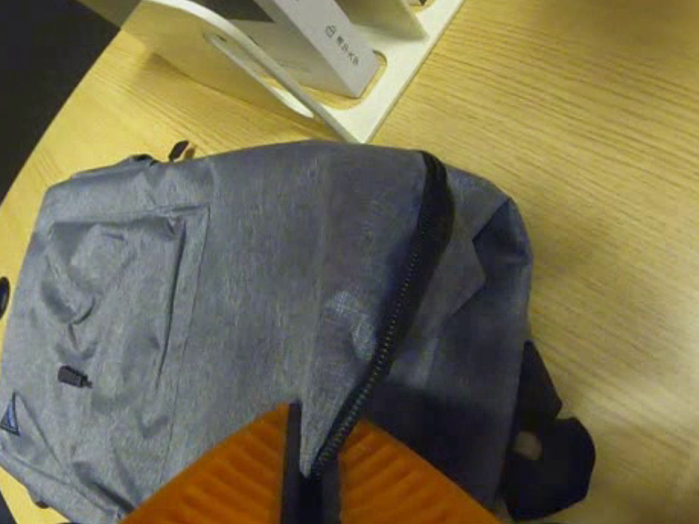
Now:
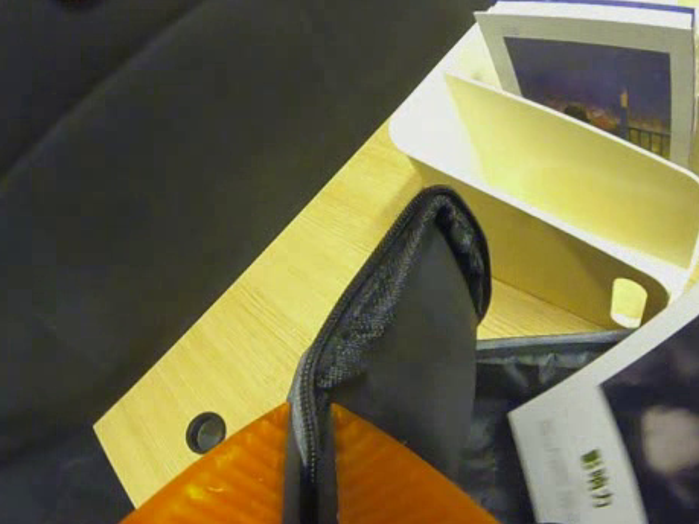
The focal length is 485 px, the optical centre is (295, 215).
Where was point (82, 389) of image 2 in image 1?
out of view
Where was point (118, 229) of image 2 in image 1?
out of view
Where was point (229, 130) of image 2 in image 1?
out of view
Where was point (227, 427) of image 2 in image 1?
[11, 292]
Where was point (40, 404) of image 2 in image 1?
out of view
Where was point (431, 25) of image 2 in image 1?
out of view
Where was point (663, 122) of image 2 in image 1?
out of view
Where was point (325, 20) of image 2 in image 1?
out of view
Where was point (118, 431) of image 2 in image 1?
out of view
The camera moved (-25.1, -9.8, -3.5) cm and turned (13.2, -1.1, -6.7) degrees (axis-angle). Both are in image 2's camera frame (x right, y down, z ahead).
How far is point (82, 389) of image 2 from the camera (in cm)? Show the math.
In image 1: out of view, so can't triangulate
Estimated depth ≈ 51.7 cm
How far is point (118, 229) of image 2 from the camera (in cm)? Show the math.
In image 1: out of view, so can't triangulate
Estimated depth ≈ 44.9 cm
